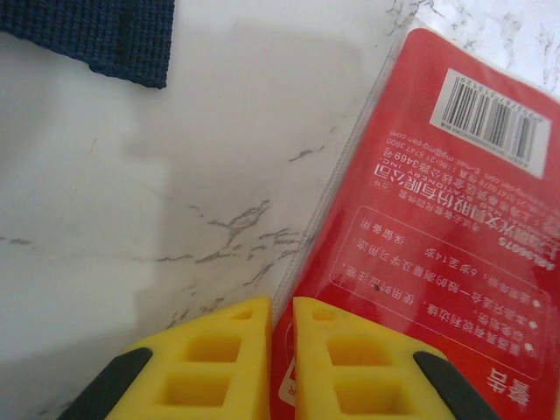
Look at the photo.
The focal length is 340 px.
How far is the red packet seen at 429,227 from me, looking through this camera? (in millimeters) Roughly 103 mm.
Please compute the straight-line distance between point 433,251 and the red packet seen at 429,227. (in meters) ~0.007 m
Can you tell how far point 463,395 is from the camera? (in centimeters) Close to 5.2 cm.
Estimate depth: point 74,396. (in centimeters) About 7.0 cm from the camera.
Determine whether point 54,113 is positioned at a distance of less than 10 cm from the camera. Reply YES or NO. YES
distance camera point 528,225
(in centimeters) Estimated at 10.9 cm.
